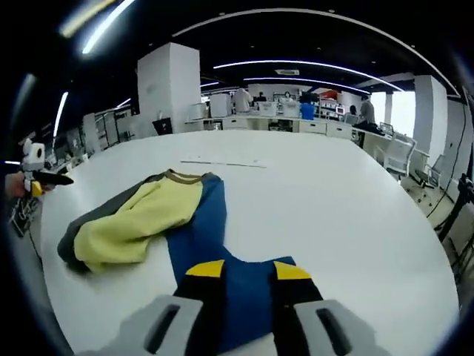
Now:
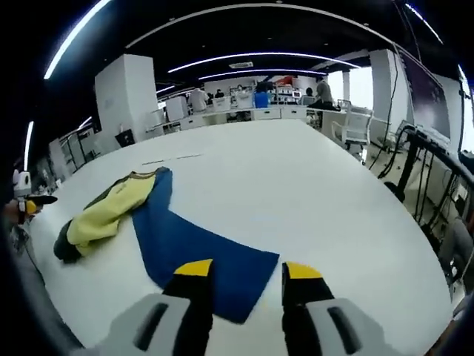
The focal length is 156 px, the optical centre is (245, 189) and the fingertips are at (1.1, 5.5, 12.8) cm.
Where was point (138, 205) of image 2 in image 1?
[178, 225]
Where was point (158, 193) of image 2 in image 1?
[207, 213]
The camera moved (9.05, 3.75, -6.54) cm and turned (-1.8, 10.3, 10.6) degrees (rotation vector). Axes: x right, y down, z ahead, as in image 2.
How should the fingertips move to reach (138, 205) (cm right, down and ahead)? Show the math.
Match in image 1: (178, 225)
Lens distortion: large, but it has little effect on this depth
Corrected for the turn = (178, 225) rotated by (1.8, -10.3, -10.6) degrees = (151, 239)
Parallax in y = 239 - 205 = 34 px
Pixels from centre = 239 - 189 = 50 px
Depth = (focal length * move down - pixels from centre * move ahead) / parallax = (156 * 3.75 - 50 * (-6.54)) / 34 = (585 - (-327)) / 34 = 912 / 34 = 26.8 cm
Right of the camera ~ -22.3 cm
Down from the camera ~ 3.3 cm
Offset = (right, down, depth) - fingertips = (-22.3, 3.3, 26.8) - (1.1, 5.5, 12.8) = (-23.4, -2.2, 14.0) cm
Between the fingers? no
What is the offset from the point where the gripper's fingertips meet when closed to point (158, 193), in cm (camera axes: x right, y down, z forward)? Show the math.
Match in image 1: (207, 213)
Lens distortion: large, but it has little effect on this depth
Corrected for the turn = (207, 213) rotated by (1.8, -10.3, -10.6) degrees = (181, 219)
Parallax in y = 219 - 193 = 26 px
Pixels from centre = 219 - 189 = 30 px
Depth = (focal length * move down - pixels from centre * move ahead) / parallax = (156 * 3.75 - 30 * (-6.54)) / 26 = (585 - (-196.2)) / 26 = 781.2 / 26 = 30.0 cm
Right of the camera ~ -18.7 cm
Down from the camera ~ 1.0 cm
Offset = (right, down, depth) - fingertips = (-18.7, 1.0, 30.0) - (1.1, 5.5, 12.8) = (-19.8, -4.5, 17.2) cm
Between the fingers? no
